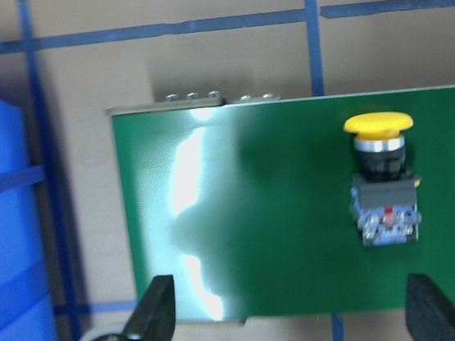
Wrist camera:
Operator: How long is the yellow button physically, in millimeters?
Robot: 44
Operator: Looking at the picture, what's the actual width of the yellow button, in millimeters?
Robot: 18
